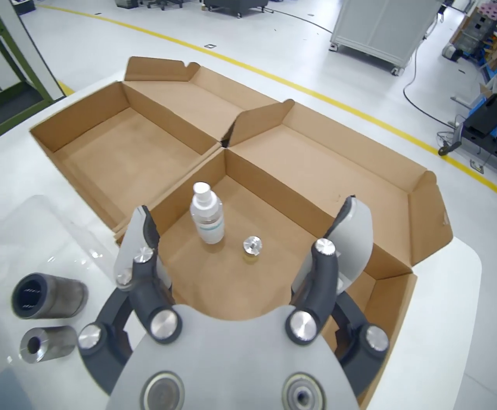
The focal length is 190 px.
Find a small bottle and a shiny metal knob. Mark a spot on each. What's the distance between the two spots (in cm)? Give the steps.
Small bottle: pixel (208, 221), depth ≈ 21.9 cm
Shiny metal knob: pixel (252, 245), depth ≈ 24.6 cm
Offset across the image ≈ 6.4 cm
Depth offset = 24.6 - 21.9 = 2.7 cm
Total distance = √(offset across the image² + depth offset²) = √(6.4² + 2.7²) = 6.9 cm
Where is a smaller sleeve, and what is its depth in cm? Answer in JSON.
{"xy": [46, 343], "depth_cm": 18.7}
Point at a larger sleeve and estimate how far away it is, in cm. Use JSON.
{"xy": [46, 295], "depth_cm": 19.3}
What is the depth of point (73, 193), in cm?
34.3
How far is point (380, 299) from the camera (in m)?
0.24
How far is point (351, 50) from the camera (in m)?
2.18
